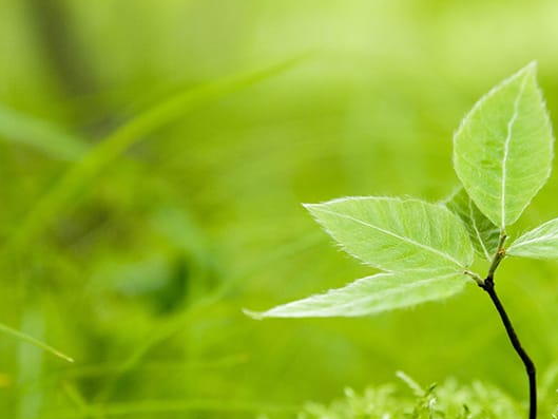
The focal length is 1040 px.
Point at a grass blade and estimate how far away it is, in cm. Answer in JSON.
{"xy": [128, 141], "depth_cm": 30.0}
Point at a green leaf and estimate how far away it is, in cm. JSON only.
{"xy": [369, 297], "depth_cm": 15.5}
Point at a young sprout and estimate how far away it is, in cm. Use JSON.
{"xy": [474, 223], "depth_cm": 17.6}
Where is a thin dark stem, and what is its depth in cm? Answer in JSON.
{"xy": [519, 353], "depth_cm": 16.2}
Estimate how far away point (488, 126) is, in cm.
16.5
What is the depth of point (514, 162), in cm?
16.4
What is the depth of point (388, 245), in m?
0.166
